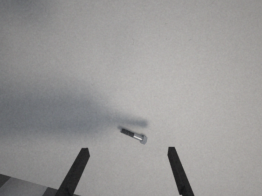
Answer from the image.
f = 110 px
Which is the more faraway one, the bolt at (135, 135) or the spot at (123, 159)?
the spot at (123, 159)
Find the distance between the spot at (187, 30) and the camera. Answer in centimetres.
~12.4 centimetres
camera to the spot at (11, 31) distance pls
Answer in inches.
~5.3 inches
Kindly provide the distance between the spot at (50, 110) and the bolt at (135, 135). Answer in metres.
~0.131 metres
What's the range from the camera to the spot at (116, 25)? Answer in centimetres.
~12.6 centimetres
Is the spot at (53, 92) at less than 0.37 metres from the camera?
yes
